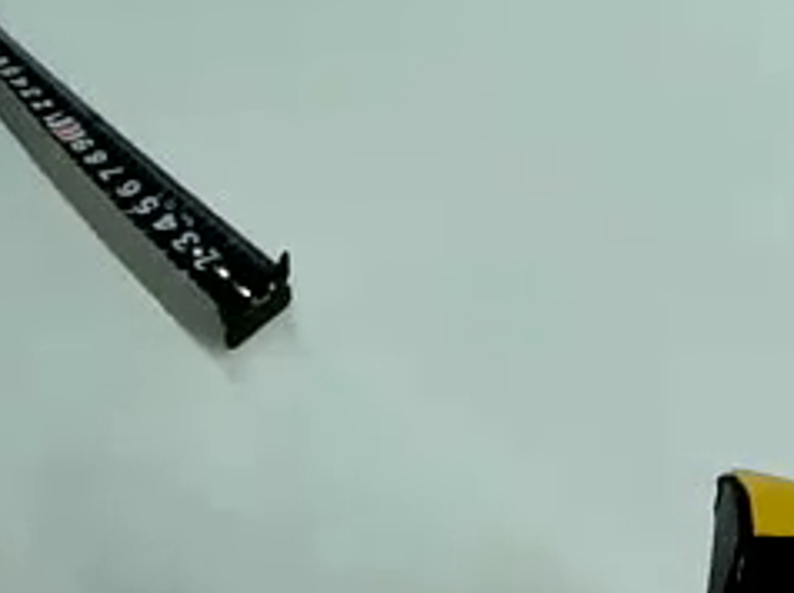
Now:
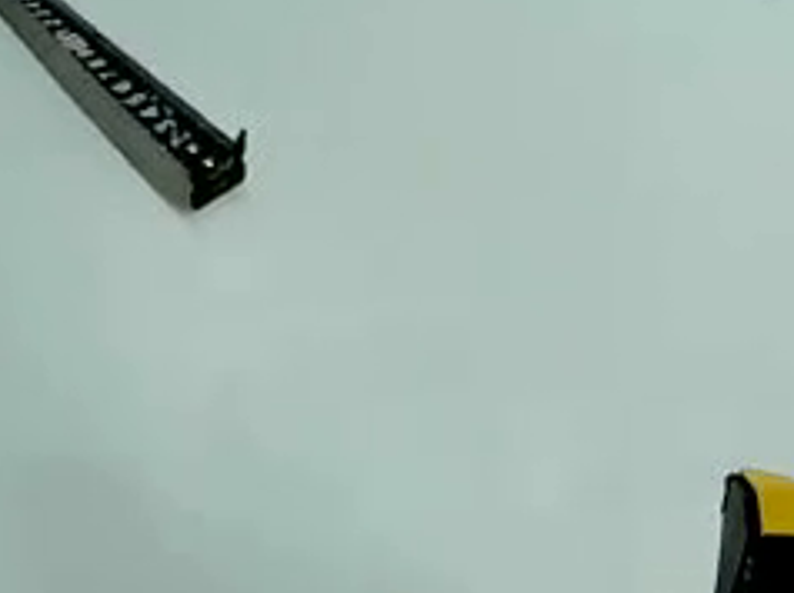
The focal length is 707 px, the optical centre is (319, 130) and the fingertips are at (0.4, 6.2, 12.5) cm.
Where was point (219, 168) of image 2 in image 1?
[258, 299]
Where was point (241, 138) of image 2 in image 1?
[284, 258]
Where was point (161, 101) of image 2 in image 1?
[180, 208]
